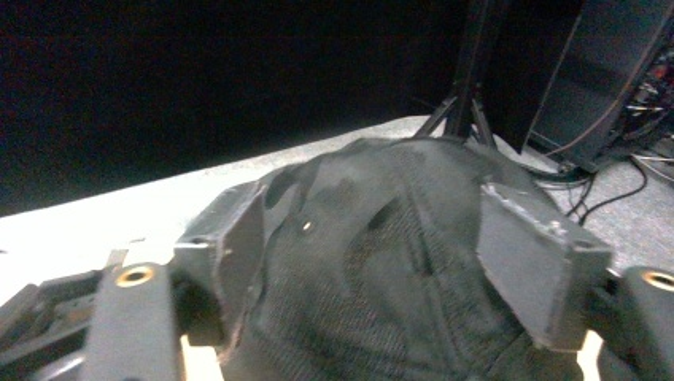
> how far between point x=485, y=111 and point x=635, y=181
Report lengths in cm.
About 69.9 cm.
> how far between point x=29, y=142 and point x=237, y=67
Report lengths in cm.
About 60.6 cm.
> how far between point x=85, y=311 and point x=657, y=213
Report lengths in cm.
About 174.6 cm.
> What's the depth of point x=237, y=67 in this frame? Report lengths in cm.
About 107.4 cm.
